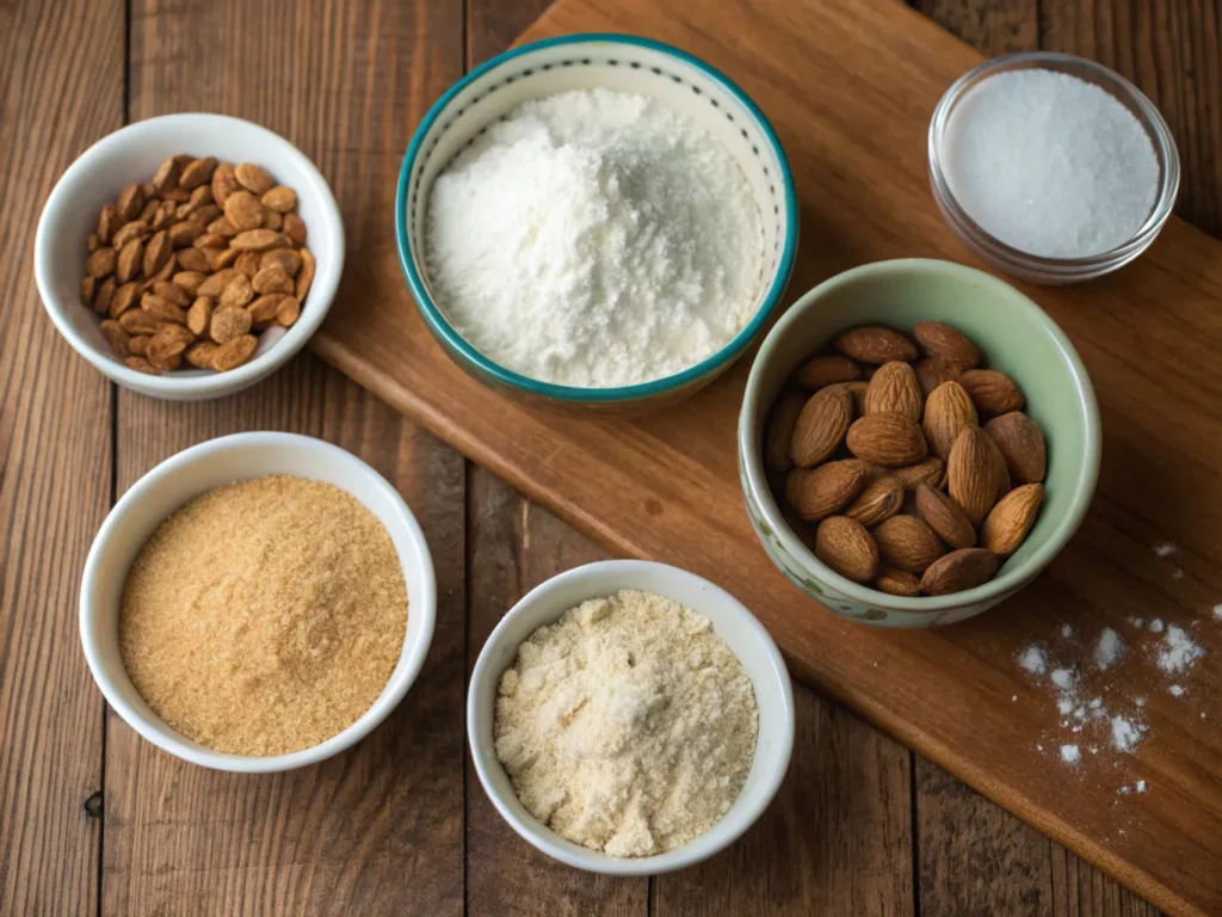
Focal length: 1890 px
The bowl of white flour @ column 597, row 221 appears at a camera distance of 22.4 in.
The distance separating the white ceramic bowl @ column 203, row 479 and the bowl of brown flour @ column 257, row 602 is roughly 1.9 in.
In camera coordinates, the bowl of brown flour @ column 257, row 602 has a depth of 22.8 in.
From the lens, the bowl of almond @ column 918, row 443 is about 22.3 in away.
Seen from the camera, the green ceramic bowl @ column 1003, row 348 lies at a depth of 22.8 in.
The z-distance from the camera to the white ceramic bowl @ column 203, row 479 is 23.6 in.
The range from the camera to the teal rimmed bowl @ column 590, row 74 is 24.0 in.
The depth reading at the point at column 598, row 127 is 23.8 in.
